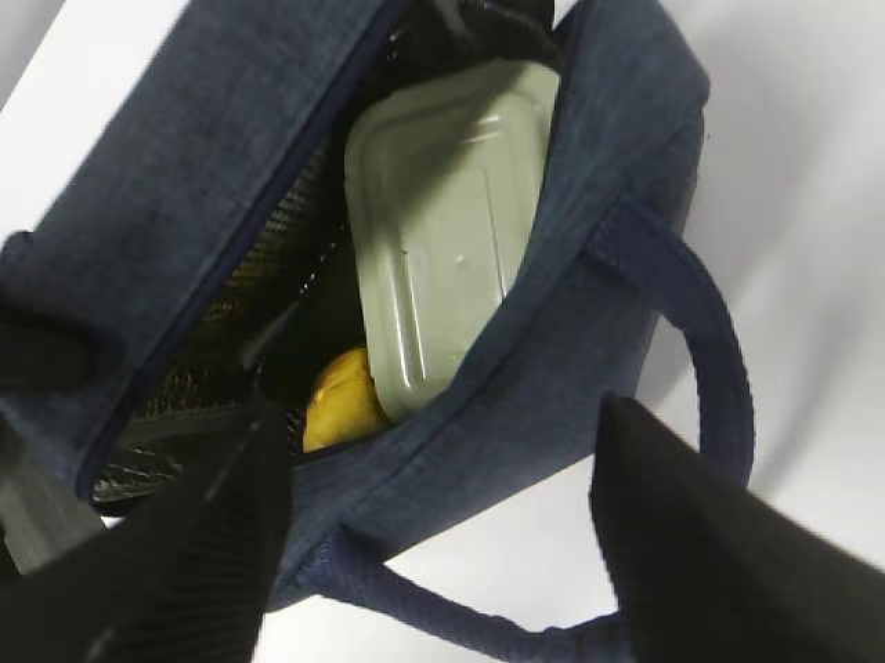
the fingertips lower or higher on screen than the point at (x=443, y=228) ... Lower.
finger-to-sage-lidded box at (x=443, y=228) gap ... 15.8 centimeters.
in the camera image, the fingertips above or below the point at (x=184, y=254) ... Below.
